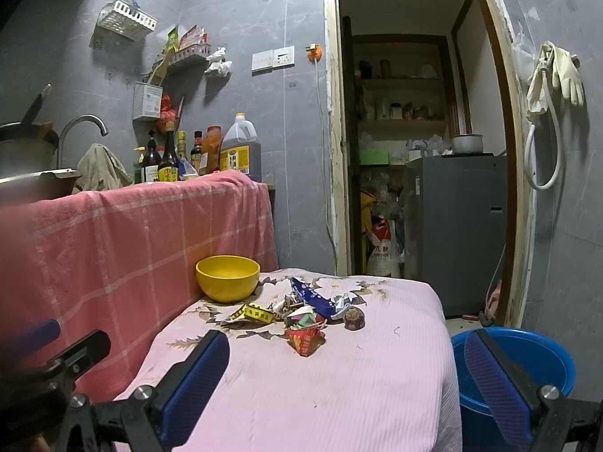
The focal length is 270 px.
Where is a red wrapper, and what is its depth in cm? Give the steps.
Pixel: (307, 339)
Endpoints: (288, 342), (323, 342)
Span in the image = 323 - 288 = 35 px
Physical span ≈ 4.7 cm
Depth = focal length · physical span / span in the image = 270 · 4.7 / 35 = 36.3 cm
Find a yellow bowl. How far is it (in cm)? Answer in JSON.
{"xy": [232, 271], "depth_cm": 59.8}
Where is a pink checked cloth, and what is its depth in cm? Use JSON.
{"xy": [108, 260], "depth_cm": 27.9}
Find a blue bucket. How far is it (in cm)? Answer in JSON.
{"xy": [544, 359], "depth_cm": 40.8}
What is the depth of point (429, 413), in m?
0.247
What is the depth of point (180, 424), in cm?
6.2
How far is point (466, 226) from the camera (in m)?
1.252
